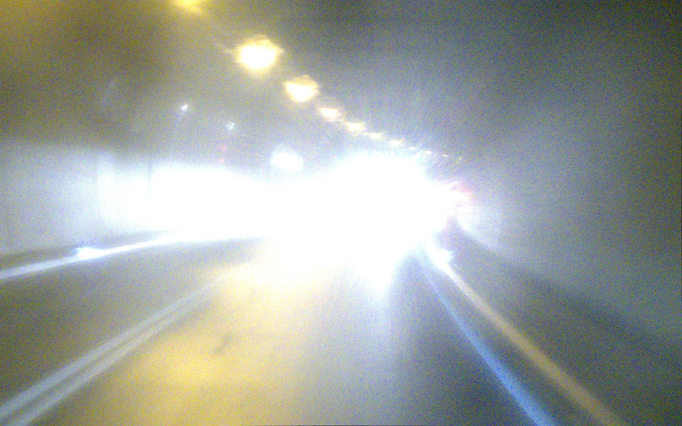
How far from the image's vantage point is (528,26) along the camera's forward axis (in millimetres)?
19463

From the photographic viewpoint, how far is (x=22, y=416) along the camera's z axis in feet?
27.0

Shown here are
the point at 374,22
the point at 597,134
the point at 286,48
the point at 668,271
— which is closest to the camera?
the point at 668,271

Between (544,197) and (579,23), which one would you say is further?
(544,197)

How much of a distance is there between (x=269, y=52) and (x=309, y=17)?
16.3 feet

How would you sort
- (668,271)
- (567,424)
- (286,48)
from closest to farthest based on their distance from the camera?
(567,424), (668,271), (286,48)

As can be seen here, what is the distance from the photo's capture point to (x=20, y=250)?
25.4 metres

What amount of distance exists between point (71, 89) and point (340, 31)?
6.64m

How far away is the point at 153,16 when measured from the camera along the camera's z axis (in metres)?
24.1

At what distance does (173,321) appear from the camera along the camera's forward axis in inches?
555

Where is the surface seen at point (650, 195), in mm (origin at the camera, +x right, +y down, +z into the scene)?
(3151, -130, 12304)

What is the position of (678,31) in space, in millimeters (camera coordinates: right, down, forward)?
(3128, -1621, 11206)

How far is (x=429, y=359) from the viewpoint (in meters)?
11.1

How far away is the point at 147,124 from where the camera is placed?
37.8m

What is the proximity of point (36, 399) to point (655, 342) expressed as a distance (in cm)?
539

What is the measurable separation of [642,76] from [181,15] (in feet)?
44.2

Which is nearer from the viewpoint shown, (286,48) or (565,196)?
(565,196)

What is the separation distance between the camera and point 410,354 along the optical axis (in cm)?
1146

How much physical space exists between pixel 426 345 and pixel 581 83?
5.62 meters

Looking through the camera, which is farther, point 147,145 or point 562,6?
point 147,145

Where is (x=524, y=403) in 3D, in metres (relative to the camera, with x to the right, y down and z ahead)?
(1.35, 1.41, 8.84)

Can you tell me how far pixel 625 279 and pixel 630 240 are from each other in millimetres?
423

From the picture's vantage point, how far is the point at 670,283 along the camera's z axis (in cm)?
1127
